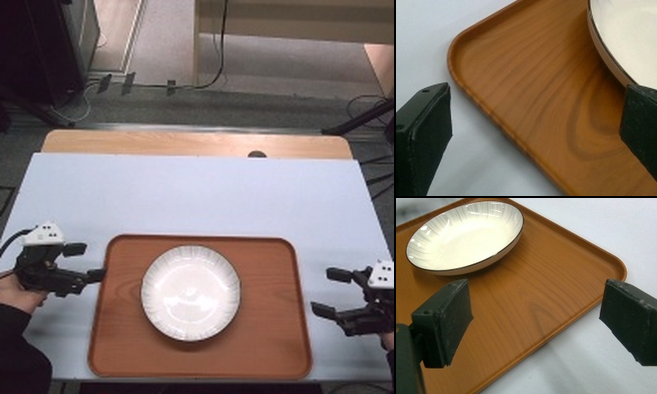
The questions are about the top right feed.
The picture puts the spot at (x=465, y=47) at a depth of eighteen centimetres.
The picture puts the spot at (x=594, y=176) at a depth of sixteen centimetres.
The picture puts the spot at (x=496, y=5) at a depth of twenty-two centimetres.
The picture puts the spot at (x=497, y=74) at a depth of eighteen centimetres.
The picture puts the spot at (x=649, y=55) at a depth of twenty-two centimetres.
The picture puts the spot at (x=490, y=63) at a depth of eighteen centimetres.
Seen from the camera, the spot at (x=455, y=130) lies at a depth of sixteen centimetres.
